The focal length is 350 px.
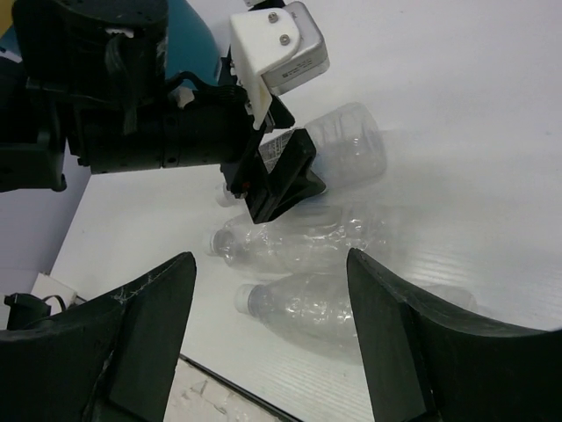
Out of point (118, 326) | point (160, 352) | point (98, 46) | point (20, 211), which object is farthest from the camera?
point (20, 211)

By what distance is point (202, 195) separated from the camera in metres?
0.501

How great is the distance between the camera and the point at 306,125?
0.427 metres

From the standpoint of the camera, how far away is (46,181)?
21.9 cm

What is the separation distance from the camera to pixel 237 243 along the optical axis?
0.403 metres

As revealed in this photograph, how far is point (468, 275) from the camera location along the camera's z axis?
0.275 meters

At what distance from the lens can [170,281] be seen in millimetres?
117

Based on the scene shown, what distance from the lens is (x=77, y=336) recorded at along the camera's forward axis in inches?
2.58

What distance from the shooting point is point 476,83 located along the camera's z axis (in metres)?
0.326

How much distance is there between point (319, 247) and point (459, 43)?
0.829 feet

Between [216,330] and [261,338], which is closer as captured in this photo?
[261,338]

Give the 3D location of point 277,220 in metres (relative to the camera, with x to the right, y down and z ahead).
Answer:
(-0.005, 0.008, 0.401)

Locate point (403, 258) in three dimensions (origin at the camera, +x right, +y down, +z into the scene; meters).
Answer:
(0.107, 0.039, 0.308)

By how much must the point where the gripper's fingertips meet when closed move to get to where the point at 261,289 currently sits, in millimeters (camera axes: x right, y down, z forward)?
(-16, 57, 200)

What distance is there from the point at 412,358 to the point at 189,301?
0.092m

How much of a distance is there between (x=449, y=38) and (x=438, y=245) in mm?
224

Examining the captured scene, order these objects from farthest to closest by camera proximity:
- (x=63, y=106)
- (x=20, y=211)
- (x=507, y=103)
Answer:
(x=20, y=211) > (x=507, y=103) > (x=63, y=106)

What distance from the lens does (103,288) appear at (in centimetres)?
57.0

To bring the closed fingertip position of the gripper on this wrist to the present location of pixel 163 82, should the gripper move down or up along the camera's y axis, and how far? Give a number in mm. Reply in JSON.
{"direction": "up", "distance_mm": 101}

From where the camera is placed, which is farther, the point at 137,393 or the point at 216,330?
the point at 216,330

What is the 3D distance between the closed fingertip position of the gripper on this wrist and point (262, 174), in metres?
0.142

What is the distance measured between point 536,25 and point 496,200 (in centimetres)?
17.1

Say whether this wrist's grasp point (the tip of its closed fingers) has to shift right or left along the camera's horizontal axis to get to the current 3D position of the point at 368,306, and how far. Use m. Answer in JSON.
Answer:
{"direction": "right", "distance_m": 0.033}

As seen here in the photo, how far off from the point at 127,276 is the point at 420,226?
0.441m

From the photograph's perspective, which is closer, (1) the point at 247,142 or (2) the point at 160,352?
(2) the point at 160,352

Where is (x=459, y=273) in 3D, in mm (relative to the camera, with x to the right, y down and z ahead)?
(143, 49, 279)

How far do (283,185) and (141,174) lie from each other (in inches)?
17.18
